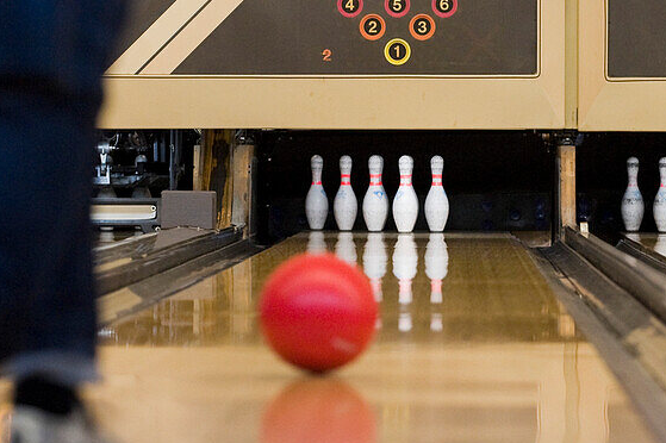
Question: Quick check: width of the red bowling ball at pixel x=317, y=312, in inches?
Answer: 10.0 in, roughly.

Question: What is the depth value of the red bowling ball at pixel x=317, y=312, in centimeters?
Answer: The depth is 384.4 cm.

